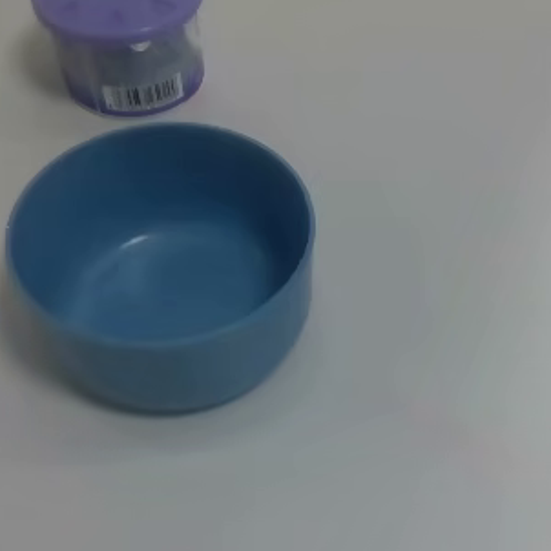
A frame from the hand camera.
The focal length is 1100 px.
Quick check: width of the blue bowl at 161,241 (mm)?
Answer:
about 110mm
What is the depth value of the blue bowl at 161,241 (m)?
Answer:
about 0.480m
